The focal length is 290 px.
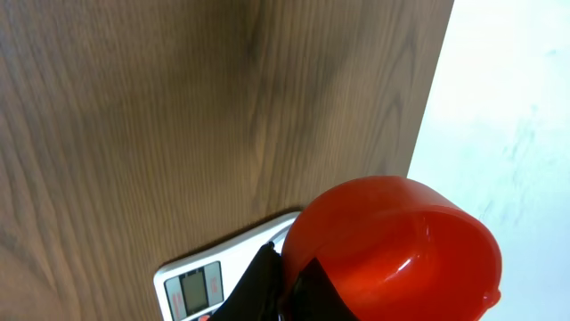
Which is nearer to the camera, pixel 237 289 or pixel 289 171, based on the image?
pixel 237 289

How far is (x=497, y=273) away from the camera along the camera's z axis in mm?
97

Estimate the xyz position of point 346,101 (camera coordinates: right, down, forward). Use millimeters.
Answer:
(72, -73, 353)

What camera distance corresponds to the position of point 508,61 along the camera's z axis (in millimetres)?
391

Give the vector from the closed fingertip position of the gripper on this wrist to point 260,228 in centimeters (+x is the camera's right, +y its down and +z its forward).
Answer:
(-3.0, 4.3, 23.3)

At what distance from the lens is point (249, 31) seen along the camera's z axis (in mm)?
238

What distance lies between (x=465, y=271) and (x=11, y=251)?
268 millimetres

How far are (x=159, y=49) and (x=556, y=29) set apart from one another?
1.469 feet

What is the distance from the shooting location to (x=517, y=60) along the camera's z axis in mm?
383

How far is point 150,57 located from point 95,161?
0.084 meters

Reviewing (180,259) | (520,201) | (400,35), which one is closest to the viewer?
(180,259)

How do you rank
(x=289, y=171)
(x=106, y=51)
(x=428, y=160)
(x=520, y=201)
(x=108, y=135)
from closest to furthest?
(x=106, y=51) → (x=108, y=135) → (x=289, y=171) → (x=520, y=201) → (x=428, y=160)

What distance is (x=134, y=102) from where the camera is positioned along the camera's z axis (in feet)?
0.670

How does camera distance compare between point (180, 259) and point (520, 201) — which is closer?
point (180, 259)

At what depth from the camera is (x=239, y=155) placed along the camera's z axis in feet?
0.927

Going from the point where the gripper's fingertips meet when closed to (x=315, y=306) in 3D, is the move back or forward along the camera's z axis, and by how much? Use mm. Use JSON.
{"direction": "back", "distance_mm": 37}

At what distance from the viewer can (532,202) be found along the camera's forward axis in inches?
16.35

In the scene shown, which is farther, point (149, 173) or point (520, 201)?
point (520, 201)

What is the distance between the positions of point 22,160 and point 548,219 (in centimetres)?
58.7

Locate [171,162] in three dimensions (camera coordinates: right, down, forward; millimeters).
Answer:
(-97, 2, 241)

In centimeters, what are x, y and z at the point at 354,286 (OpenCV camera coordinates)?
(2.5, 4.8, 10.9)

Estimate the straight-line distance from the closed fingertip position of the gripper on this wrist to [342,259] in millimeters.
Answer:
25

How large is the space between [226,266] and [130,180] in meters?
0.136

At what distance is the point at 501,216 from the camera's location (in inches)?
17.74

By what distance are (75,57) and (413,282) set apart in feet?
0.716

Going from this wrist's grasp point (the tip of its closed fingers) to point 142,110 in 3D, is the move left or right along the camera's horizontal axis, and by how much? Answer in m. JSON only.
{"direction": "left", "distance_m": 0.105}

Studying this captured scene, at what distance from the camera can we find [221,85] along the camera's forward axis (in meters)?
0.241
